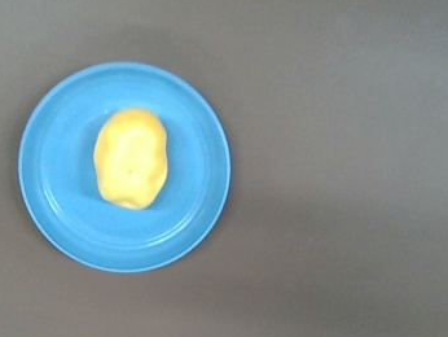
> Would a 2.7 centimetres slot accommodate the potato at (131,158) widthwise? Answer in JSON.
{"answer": false}
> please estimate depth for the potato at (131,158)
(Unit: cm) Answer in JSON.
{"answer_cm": 43.8}
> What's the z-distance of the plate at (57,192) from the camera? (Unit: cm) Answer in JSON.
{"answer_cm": 48.9}
